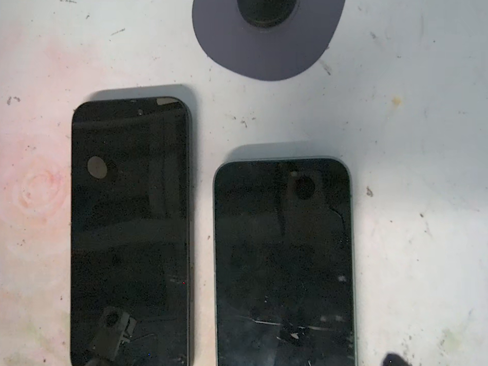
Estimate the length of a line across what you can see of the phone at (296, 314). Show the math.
Physical span ≈ 7.1 cm
Opposite edges: (216, 316), (353, 314)
Span in pixels = √((353 - 216)² + (316 - 314)²) = 137 px
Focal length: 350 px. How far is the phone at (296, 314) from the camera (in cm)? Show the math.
Depth = focal length · physical span / span in pixels = 350 · 7.1 / 137 = 18.1 cm
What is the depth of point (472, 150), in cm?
17.5
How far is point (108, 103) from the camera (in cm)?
20.0
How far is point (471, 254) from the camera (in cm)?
17.3
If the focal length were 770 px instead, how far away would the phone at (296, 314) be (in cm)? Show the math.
Depth = focal length · physical span / span in pixels = 770 · 7.1 / 137 = 39.9 cm
